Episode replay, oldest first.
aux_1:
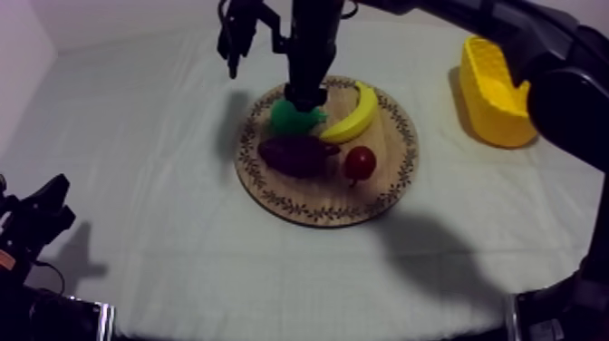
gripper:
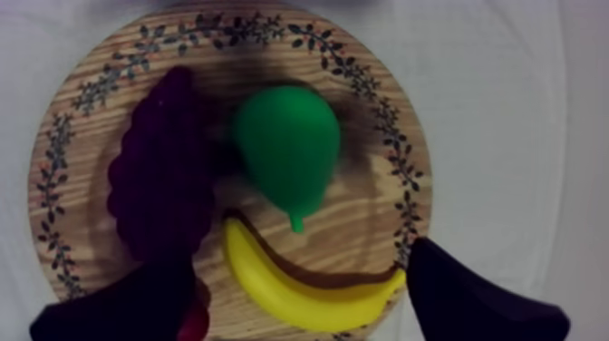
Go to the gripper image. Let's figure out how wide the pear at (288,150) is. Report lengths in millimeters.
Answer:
Close to 60 mm.
